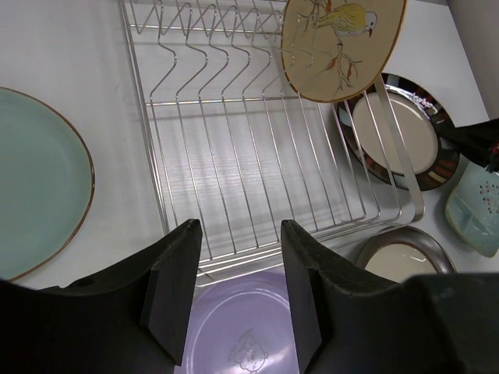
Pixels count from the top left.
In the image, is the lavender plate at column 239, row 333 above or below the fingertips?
Below.
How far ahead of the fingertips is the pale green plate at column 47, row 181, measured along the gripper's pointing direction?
13 centimeters.
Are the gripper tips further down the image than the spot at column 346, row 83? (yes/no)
Yes.
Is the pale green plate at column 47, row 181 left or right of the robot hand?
Left.
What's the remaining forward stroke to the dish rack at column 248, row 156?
22 centimeters.
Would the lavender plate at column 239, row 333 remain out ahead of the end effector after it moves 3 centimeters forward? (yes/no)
No.
